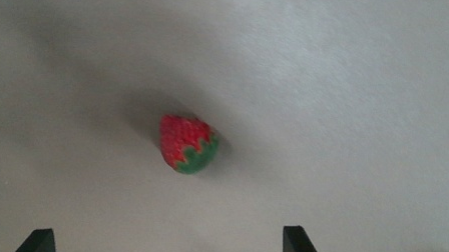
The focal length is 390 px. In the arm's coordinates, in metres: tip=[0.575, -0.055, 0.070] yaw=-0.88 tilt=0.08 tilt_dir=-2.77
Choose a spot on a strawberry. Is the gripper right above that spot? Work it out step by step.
Strawberry: at (188, 145)
Where the gripper would land: (179, 175)
Gap right in the picture ~ 0.005 m
Gap up in the picture ~ 0.025 m
Picture right, in the arm's axes = (cos(yaw), sin(yaw)) = (cos(-0.88), sin(-0.88)) = (0.637, -0.771)
Picture up, in the arm's axes = (-sin(yaw), cos(yaw)) = (0.771, 0.637)
Move = gap right * picture right + gap up * picture up = 0.005 * (0.637, -0.771) + 0.025 * (0.771, 0.637) = (0.022, 0.012) m
Target = tip + move = (0.575, -0.055) + (0.022, 0.012) = (0.597, -0.043) m
Length of the move = sqrt(0.022**2 + 0.012**2) = 0.025 m
Lined up (within 0.02 m)? 0.025 >= 0.02, so no
